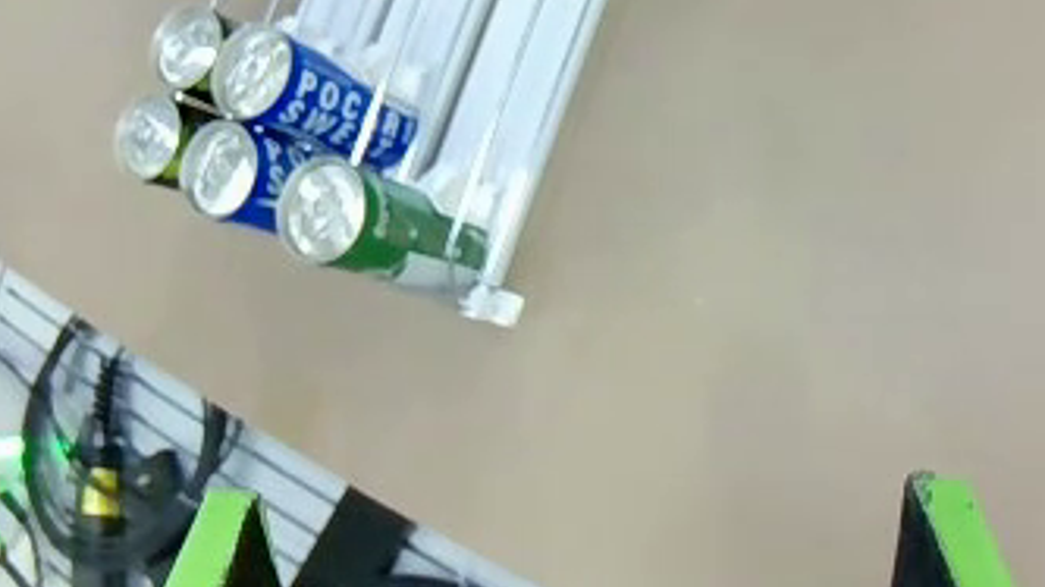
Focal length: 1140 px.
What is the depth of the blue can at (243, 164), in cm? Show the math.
Actual span ≈ 4.8 cm
Endpoints: (225, 222), (254, 133)
Apparent span = sqrt((254 - 225)^2 + (222 - 133)^2) = 94 px
Depth = focal length * actual span / apparent span = 1140 * 4.8 / 94 = 58.2 cm
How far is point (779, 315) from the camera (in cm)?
58.6
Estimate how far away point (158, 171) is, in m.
0.605
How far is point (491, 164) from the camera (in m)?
0.661
